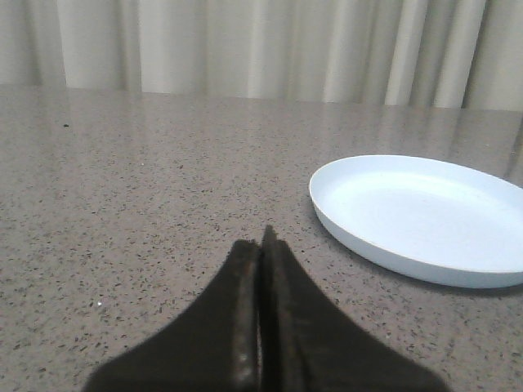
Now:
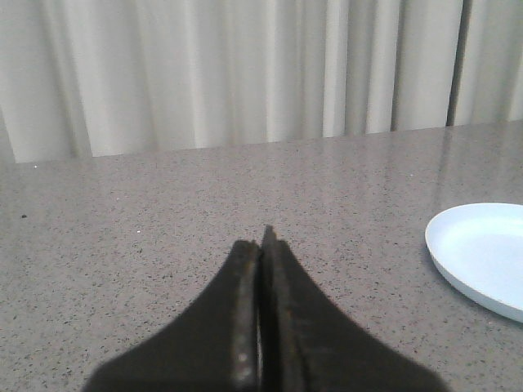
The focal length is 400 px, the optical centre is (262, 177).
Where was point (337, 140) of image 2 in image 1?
[401, 110]
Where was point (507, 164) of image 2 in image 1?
out of view
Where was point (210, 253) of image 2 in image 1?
[255, 180]
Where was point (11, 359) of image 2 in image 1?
[30, 236]
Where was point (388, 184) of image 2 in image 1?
[459, 150]
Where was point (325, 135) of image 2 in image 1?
[388, 102]
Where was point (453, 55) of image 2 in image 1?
out of view
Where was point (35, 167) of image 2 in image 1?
[84, 92]
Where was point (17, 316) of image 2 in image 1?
[44, 202]
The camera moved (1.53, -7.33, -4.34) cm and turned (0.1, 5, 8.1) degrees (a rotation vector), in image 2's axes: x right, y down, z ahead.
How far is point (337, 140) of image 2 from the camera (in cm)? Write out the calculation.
Same point in image 1: (401, 110)
Lens distortion: small
Without the rotation = (401, 110) rotated by (-0.1, -5, -8.1) degrees = (353, 96)
Parallax in y = 96 - 140 = -44 px
Pixels from centre = 96 - 177 = -81 px
Depth = (focal length × move down - pixels from centre × move ahead) / parallax = (400 × (-7.33) - (-81) × (-4.34)) / (-44) = (-2932 - 351.54) / (-44) = -3283.54 / (-44) = 74.6 cm
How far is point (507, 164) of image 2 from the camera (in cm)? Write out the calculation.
Same point in image 1: out of view, so can't triangulate
Depth ≈ 60.4 cm
